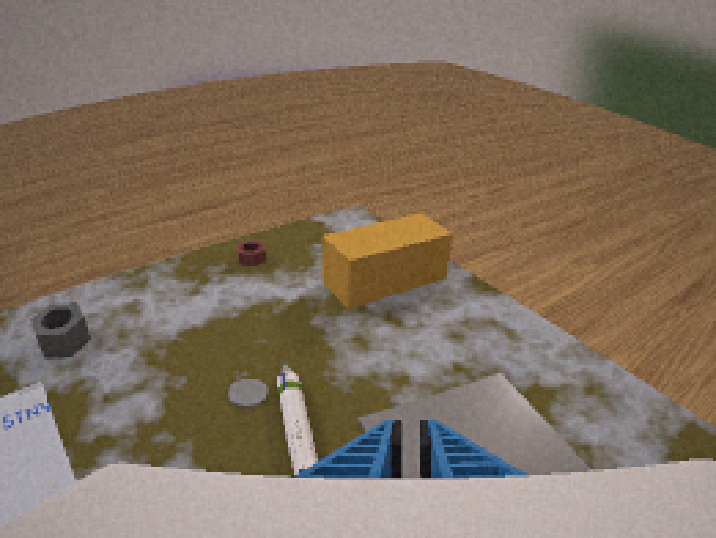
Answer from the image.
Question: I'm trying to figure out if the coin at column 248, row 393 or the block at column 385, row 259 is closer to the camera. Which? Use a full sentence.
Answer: The coin at column 248, row 393 and the block at column 385, row 259 differ in depth, and the closer of them is the coin.

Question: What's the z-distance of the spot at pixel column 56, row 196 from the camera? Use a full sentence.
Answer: Along the camera's viewing axis, the spot at pixel column 56, row 196 is 2.4 meters out.

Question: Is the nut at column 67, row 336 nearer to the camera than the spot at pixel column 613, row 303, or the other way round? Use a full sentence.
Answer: Of the spot at pixel column 613, row 303 and the nut at column 67, row 336, nearest the camera position is the nut at column 67, row 336.

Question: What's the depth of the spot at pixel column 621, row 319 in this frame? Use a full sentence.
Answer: The spot at pixel column 621, row 319 sits 1.6 meters from the camera.

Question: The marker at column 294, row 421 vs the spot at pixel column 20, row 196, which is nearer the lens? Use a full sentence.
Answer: Of the two, the marker at column 294, row 421 and the spot at pixel column 20, row 196, the one nearest the camera is the marker at column 294, row 421.

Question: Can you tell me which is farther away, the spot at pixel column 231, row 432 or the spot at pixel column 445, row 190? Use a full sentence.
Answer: Of the pair the spot at pixel column 231, row 432 and the spot at pixel column 445, row 190, the one farther out is the spot at pixel column 445, row 190.

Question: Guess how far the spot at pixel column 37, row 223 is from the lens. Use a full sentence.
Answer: The range from the camera to the spot at pixel column 37, row 223 is 2.1 meters.

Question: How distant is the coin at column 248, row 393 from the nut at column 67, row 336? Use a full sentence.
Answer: In the real scene, the nut at column 67, row 336 and the coin at column 248, row 393 are separated by 0.1 meters, point to point.

